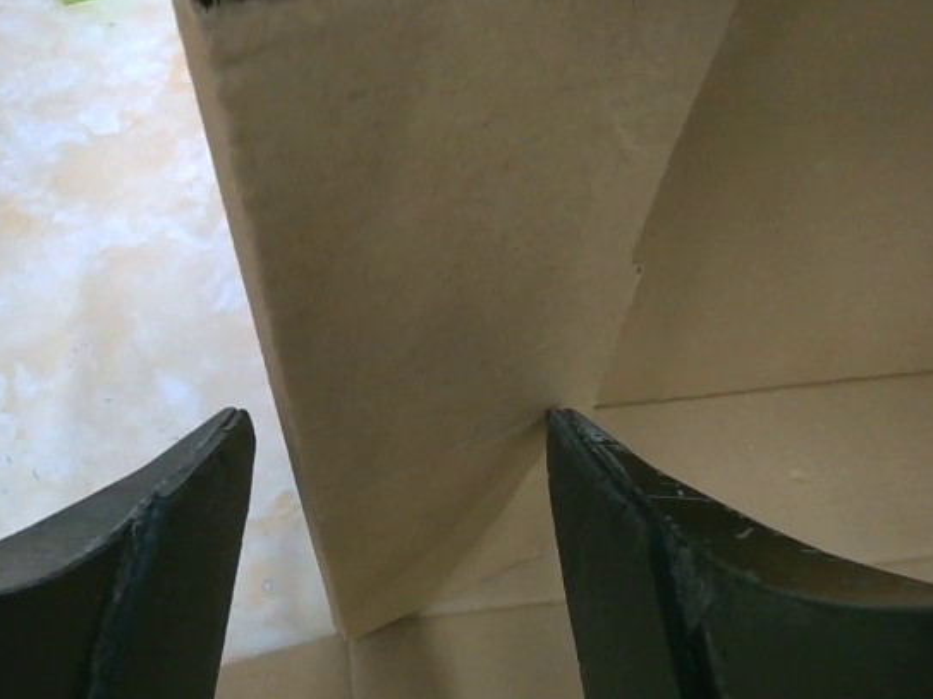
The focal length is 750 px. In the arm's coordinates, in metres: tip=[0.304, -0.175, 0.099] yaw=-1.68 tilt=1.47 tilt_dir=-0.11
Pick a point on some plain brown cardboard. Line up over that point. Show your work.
Plain brown cardboard: at (437, 174)
Where the gripper would land: (396, 426)
Error right in the image ≈ 0.006 m
Error up in the image ≈ 0.000 m
Image right, in the arm's axes = (cos(yaw), sin(yaw)) = (cos(-1.68), sin(-1.68)) = (-0.109, -0.994)
Image up, in the arm's axes = (-sin(yaw), cos(yaw)) = (0.994, -0.109)
Move = error right × image right + error up × image up = 0.006 × (-0.109, -0.994) + 0.000 × (0.994, -0.109) = (-0.001, -0.006) m
Target = tip + move = (0.304, -0.175) + (-0.001, -0.006) = (0.303, -0.181) m
Length of the move = √((-0.001)² + (-0.006)²) = 0.006 m
Already lined up (within 0.02 m)? 0.006 < 0.02, so yes
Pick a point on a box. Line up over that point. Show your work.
Box: at (533, 176)
Where the gripper would land: (396, 426)
Error right in the image ≈ 0.020 m
Error up in the image ≈ 0.005 m
Image right, in the arm's axes = (cos(yaw), sin(yaw)) = (cos(-1.68), sin(-1.68)) = (-0.109, -0.994)
Image up, in the arm's axes = (-sin(yaw), cos(yaw)) = (0.994, -0.109)
Move = error right × image right + error up × image up = 0.020 × (-0.109, -0.994) + 0.005 × (0.994, -0.109) = (0.003, -0.020) m
Target = tip + move = (0.304, -0.175) + (0.003, -0.020) = (0.307, -0.195) m
Length of the move = √(0.003² + (-0.020)²) = 0.02022 m
Already lined up (within 0.02 m)? 0.02022 ≥ 0.02, so no
